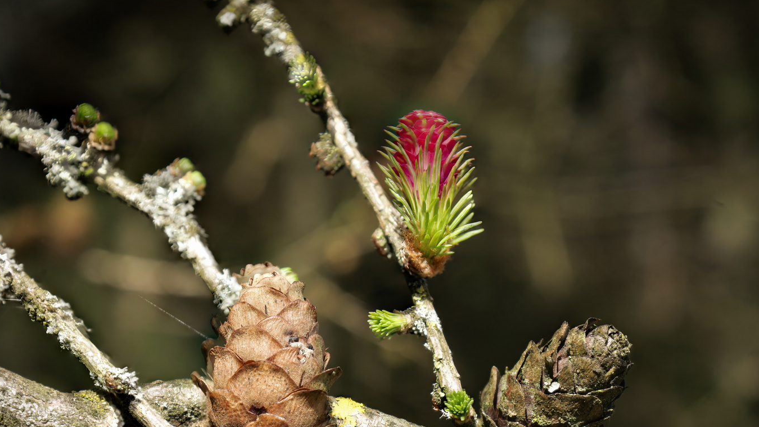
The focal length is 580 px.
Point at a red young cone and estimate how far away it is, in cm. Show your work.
Location: (430, 188)
Edge pixels: (420, 109), (439, 272)
Apparent size = sqrt((439 - 420)**2 + (272 - 109)**2) = 164 px
Actual size ~ 2.5 cm
Depth = focal length * actual size / apparent size = 580 * 2.5 / 164 = 8.8 cm
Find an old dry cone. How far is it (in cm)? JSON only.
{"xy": [267, 387], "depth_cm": 7.7}
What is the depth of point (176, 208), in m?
0.104
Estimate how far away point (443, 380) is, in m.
0.088
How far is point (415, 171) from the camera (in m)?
0.090
